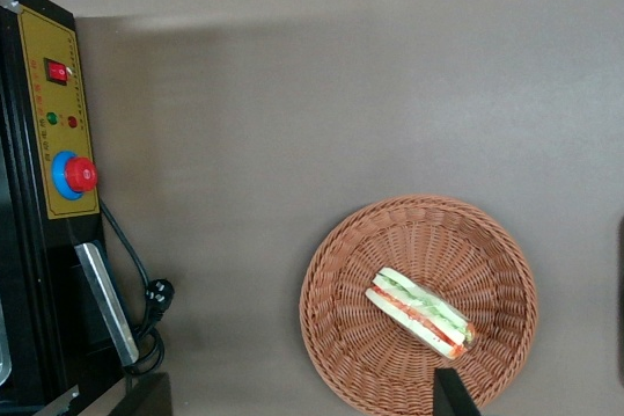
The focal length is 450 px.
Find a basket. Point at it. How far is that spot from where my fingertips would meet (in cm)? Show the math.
Where the fingertips would meet: at (326, 371), depth: about 16.3 cm
Basket: at (438, 239), depth: about 58.8 cm
Forward = object depth - fingertip depth = 58.8 - 16.3 = 42.5 cm
Right of the fingertips: about 11.5 cm
Down from the fingertips: about -3.7 cm
Straight-line distance = sqrt(forward^2 + right^2 + down^2) = sqrt(42.5^2 + 11.5^2 + (-3.7)^2) = 44.2 cm
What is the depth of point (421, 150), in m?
0.588
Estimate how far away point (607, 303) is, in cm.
60.4
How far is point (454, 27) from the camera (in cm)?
57.1
